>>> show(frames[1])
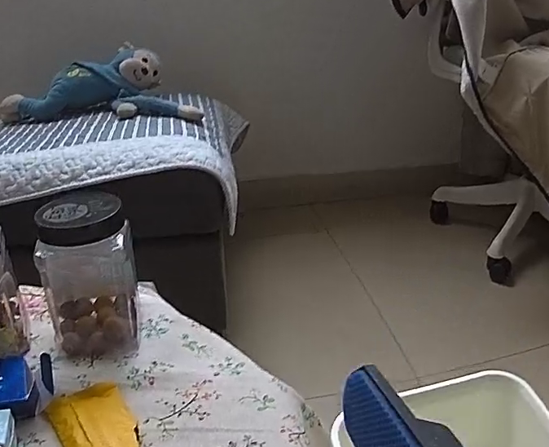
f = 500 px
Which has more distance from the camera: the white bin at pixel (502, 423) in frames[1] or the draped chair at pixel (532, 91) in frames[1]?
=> draped chair
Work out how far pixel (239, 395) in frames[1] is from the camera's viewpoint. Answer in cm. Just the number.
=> 47.0
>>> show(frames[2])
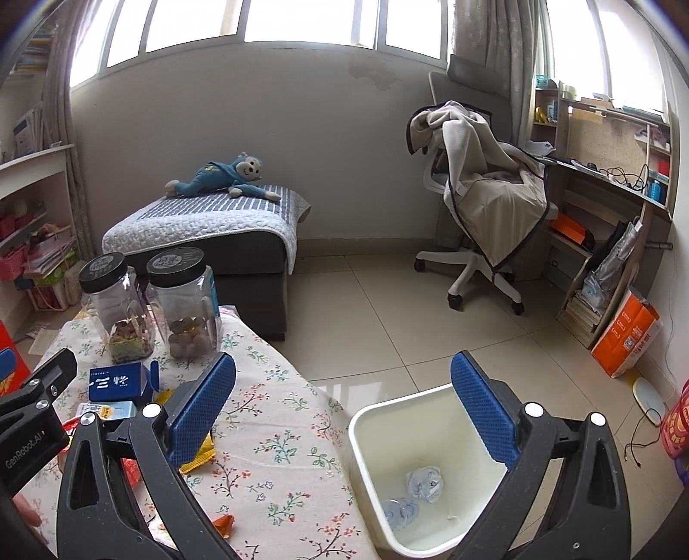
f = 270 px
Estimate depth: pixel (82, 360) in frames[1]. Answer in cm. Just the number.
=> 50.4
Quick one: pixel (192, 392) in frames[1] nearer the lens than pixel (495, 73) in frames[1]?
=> yes
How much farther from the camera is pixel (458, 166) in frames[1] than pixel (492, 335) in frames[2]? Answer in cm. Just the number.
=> 70.6
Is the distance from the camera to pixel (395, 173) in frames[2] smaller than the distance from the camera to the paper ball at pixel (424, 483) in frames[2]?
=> no
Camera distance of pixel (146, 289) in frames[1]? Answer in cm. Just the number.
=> 64.9
